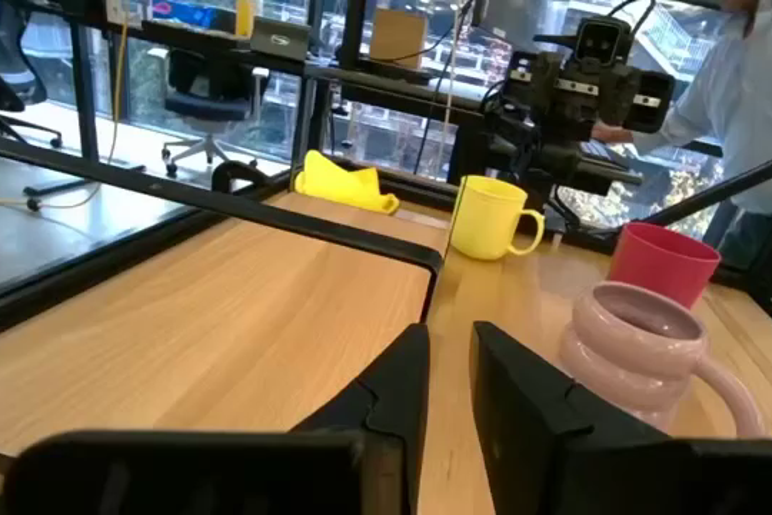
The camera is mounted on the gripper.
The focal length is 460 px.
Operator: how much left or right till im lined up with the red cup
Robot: 0.190 m right
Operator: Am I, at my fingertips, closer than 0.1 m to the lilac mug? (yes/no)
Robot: no
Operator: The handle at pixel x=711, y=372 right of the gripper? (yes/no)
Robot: yes
